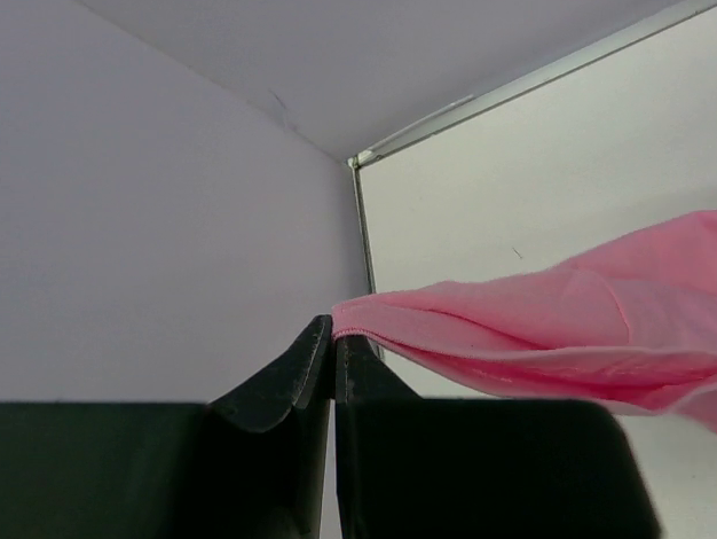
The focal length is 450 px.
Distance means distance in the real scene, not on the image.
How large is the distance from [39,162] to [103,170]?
0.157 ft

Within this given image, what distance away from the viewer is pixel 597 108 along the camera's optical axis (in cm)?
49.6

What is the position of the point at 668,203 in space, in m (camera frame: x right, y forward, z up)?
(0.304, 0.439, 0.065)

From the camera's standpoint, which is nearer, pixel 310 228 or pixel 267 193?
pixel 267 193

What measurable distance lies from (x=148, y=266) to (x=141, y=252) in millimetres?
13

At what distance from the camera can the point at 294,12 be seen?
430 mm

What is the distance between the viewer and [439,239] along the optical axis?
57.5cm

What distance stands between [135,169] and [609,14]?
0.525m

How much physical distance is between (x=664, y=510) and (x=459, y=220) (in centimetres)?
35.4

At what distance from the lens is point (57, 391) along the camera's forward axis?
29.4cm

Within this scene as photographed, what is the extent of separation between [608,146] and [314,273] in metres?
0.362

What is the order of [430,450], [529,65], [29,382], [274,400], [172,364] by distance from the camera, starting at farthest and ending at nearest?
[529,65], [172,364], [29,382], [274,400], [430,450]

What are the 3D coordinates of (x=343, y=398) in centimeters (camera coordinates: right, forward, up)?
(-0.3, 8.0, -2.3)

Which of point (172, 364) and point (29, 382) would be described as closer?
point (29, 382)

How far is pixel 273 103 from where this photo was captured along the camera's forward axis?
1.796ft

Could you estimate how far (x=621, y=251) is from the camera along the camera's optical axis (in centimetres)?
26.8

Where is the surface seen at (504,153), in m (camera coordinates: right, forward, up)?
(0.178, 0.547, 0.142)

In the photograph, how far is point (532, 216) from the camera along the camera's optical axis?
513 millimetres

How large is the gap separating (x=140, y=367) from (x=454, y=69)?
18.88 inches

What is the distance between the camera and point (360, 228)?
660 millimetres

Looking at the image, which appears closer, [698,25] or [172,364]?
[172,364]

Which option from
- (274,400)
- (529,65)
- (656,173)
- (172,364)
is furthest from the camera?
(529,65)

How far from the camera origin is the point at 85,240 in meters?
0.337
